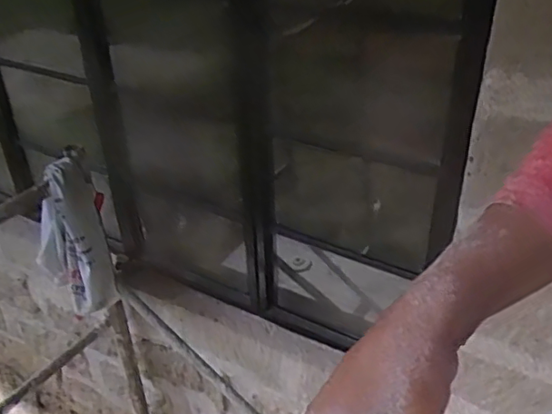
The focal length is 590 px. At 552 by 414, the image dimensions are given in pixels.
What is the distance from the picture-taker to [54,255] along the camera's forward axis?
3.818 feet

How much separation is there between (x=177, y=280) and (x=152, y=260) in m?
0.076

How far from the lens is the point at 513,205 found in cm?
37.0

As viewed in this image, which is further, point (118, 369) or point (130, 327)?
point (118, 369)

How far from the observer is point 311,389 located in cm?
121.3

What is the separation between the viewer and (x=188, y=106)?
4.148 feet

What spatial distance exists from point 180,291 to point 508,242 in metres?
1.074

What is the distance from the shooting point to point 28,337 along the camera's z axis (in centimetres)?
177.2

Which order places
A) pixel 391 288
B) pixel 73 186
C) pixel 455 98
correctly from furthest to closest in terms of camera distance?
pixel 391 288 → pixel 73 186 → pixel 455 98

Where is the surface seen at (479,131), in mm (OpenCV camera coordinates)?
(273, -101, 790)

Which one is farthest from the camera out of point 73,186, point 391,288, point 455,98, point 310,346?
point 391,288

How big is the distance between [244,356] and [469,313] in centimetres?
100.3

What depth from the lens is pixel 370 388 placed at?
0.334 metres

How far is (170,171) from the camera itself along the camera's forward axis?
4.097 ft

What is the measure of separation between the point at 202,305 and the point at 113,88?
1.657 ft

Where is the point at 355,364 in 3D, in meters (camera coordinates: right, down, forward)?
(0.047, 0.094, 0.351)

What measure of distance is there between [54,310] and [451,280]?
143.2 cm

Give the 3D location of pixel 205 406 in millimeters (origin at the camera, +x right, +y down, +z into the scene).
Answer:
(-180, 510, 1510)

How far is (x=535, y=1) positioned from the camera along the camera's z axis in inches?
26.10

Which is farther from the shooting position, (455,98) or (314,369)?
(314,369)

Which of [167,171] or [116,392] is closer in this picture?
[167,171]

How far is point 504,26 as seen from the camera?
0.705 metres
